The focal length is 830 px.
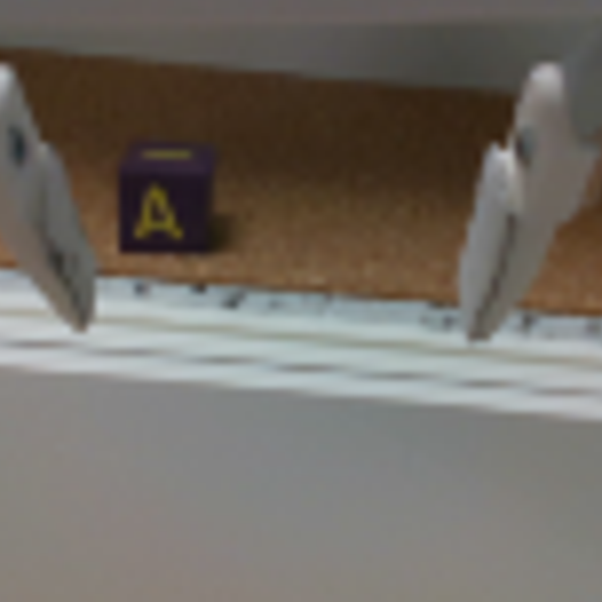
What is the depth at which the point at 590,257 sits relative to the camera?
35.4cm

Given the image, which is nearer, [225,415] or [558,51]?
[225,415]

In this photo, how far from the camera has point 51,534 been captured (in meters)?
0.30

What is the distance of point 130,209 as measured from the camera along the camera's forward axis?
1.030 feet

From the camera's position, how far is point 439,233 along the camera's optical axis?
14.35 inches

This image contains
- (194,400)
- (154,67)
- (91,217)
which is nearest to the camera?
(194,400)

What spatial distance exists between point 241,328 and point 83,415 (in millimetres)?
64

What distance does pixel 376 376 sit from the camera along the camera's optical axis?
0.29 metres

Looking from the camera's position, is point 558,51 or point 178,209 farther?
point 558,51

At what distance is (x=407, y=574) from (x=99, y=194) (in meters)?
0.20

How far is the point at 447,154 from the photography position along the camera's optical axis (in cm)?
45.3

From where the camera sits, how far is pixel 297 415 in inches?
11.06

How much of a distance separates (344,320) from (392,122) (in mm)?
212

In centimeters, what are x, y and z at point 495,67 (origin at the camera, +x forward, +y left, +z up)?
(55.2, -12.8, 15.5)

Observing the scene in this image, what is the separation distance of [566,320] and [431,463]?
80 mm

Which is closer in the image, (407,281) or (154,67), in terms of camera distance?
(407,281)

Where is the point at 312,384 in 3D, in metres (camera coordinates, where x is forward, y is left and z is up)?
(0.282, -0.004, -0.028)

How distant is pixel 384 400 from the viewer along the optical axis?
0.919 ft

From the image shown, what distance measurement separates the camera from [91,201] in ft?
1.18

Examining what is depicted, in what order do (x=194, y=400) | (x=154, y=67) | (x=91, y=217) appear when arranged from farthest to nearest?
1. (x=154, y=67)
2. (x=91, y=217)
3. (x=194, y=400)

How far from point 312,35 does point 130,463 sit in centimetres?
34.3

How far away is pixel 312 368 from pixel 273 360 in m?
0.01

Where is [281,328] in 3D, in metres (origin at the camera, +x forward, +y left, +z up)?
(0.308, 0.007, -0.010)
